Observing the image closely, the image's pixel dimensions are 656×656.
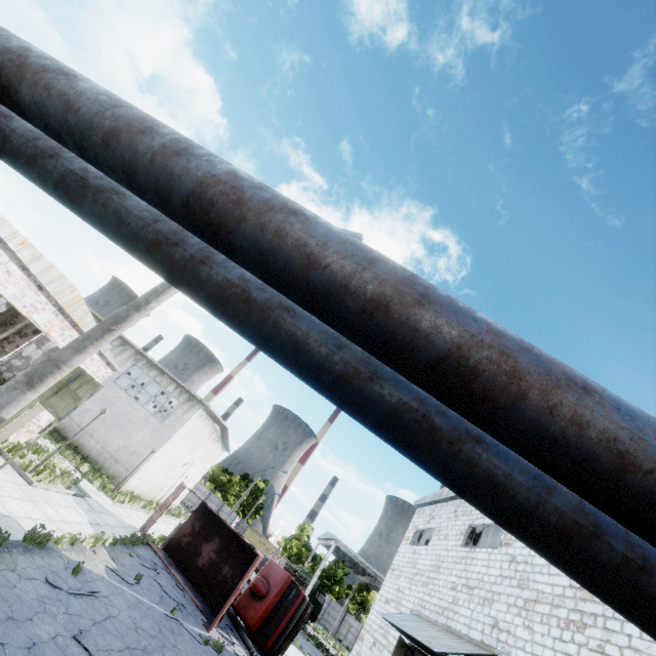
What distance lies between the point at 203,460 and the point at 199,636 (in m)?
24.5

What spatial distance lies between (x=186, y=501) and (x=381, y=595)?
4210 centimetres

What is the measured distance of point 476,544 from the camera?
20203 mm

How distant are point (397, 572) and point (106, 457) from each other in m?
21.0

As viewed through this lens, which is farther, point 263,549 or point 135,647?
point 263,549

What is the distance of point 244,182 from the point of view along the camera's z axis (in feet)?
6.99

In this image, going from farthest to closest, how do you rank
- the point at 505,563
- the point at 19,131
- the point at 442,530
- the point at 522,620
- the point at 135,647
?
the point at 442,530 > the point at 505,563 > the point at 522,620 > the point at 135,647 > the point at 19,131

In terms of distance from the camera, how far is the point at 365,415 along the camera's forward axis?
2682 mm

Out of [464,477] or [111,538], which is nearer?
[464,477]

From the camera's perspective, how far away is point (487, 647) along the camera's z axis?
9922 millimetres

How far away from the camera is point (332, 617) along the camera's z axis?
52.8 meters

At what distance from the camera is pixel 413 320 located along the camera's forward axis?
1.79 metres

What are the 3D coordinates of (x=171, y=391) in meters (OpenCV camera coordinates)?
(-12.79, 5.16, 26.83)

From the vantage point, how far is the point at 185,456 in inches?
1169

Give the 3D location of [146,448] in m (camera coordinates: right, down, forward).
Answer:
(-13.47, 8.92, 24.28)

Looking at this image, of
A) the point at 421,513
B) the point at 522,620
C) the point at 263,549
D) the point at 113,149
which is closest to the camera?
the point at 113,149

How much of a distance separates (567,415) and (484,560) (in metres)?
14.7

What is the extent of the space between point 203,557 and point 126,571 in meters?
6.03

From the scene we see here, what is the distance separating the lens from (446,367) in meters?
1.76

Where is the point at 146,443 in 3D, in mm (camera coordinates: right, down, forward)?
(-13564, 8597, 24453)

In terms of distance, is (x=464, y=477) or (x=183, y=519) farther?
(x=183, y=519)

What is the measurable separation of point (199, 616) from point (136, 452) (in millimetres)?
13570

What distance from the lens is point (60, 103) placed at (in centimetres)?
240
